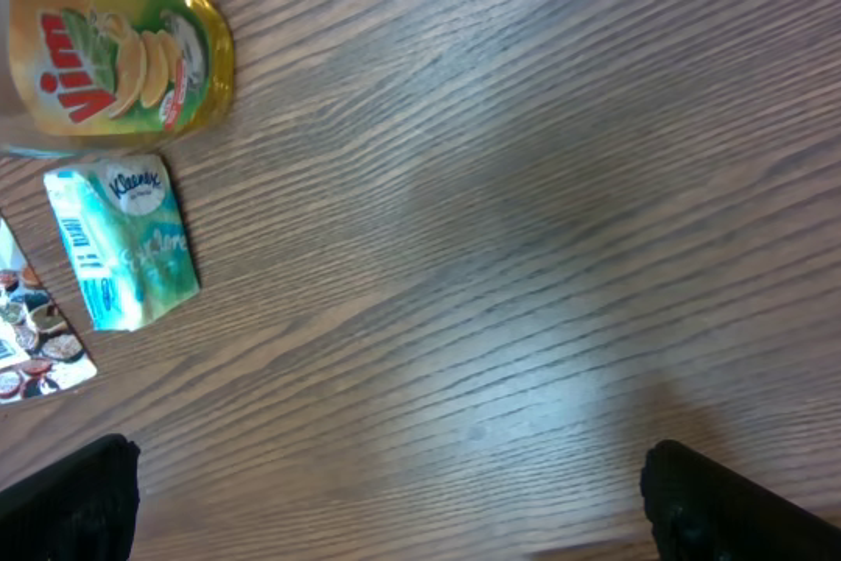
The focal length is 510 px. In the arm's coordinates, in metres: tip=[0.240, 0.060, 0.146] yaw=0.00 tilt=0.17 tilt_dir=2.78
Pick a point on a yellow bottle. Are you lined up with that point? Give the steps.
Yellow bottle: pixel (50, 77)
Going straight down, the gripper lands at: (459, 234)
Error right in the image ≈ -0.111 m
Error up in the image ≈ 0.069 m
Image right, in the arm's axes = (cos(yaw), sin(yaw)) = (cos(0.00), sin(0.00)) = (1.000, 0.000)
Image up, in the arm's axes = (-sin(yaw), cos(yaw)) = (0.000, 1.000)
Move = error right * image right + error up * image up = -0.111 * (1.000, 0.000) + 0.069 * (0.000, 1.000) = (-0.111, 0.069) m
New position = tip + move = (0.240, 0.060) + (-0.111, 0.069) = (0.129, 0.129) m
Distance to move = sqrt((-0.111)^2 + 0.069^2) = 0.131 m
Lined up (within 0.02 m)? 0.131 >= 0.02, so no
